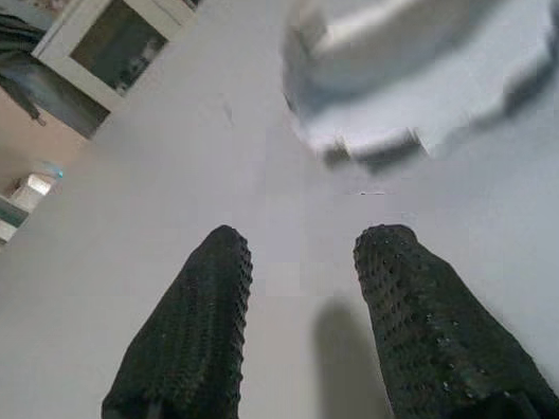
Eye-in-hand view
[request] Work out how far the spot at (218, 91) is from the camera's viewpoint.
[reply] Depth: 343 mm.
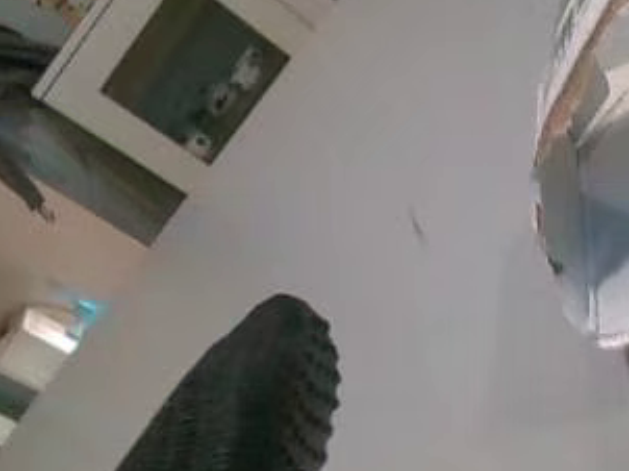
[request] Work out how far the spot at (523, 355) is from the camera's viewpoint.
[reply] Depth: 204 mm.
